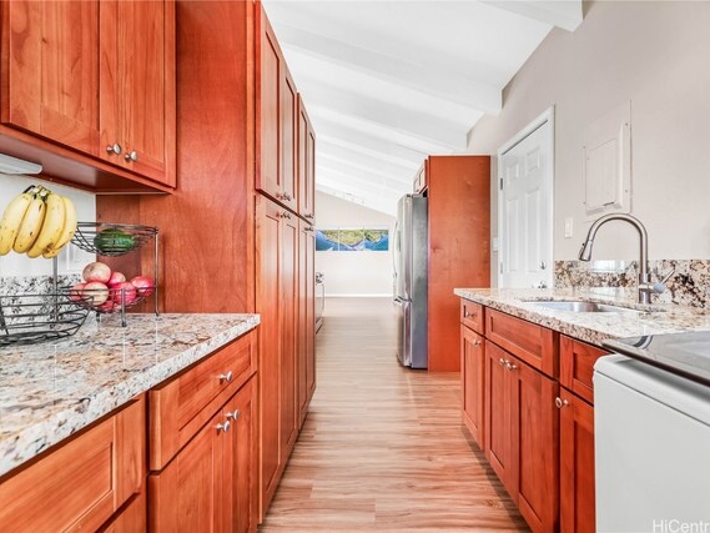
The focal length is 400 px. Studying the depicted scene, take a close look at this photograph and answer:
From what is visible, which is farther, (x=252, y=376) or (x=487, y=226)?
(x=487, y=226)

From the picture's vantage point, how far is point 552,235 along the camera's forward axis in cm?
248

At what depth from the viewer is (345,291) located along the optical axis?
37.4 feet

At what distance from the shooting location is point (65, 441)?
0.52m

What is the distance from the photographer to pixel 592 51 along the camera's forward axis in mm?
2057

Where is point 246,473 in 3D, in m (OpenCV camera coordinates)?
(-0.34, 0.65, 1.25)

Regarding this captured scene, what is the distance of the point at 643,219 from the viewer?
1674 millimetres

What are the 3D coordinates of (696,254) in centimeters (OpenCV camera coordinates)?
(119, -4, 138)

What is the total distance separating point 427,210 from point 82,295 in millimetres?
3148

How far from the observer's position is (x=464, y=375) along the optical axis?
2.24 metres

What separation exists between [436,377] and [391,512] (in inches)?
76.5

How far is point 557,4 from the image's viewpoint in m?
2.15

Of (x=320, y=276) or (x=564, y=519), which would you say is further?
(x=320, y=276)

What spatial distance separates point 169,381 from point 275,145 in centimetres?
108

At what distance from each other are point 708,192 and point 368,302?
334 inches

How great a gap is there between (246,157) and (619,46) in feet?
5.80

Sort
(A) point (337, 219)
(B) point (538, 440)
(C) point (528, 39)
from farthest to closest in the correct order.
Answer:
(A) point (337, 219)
(C) point (528, 39)
(B) point (538, 440)

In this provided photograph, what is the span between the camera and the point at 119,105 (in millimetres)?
1079

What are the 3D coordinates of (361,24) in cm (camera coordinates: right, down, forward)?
(5, -184, 303)

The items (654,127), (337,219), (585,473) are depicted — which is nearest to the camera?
(585,473)

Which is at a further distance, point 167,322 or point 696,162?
point 696,162

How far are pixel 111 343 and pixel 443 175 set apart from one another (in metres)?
3.20

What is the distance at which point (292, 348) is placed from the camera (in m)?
1.93
